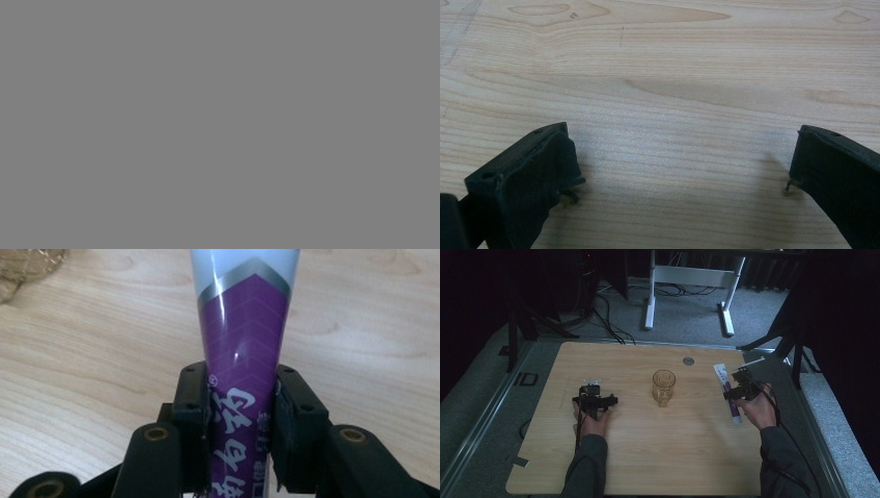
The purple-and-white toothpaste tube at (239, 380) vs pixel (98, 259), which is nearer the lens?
purple-and-white toothpaste tube at (239, 380)
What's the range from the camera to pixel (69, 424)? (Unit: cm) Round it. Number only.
22
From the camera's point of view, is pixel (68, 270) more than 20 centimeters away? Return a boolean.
True
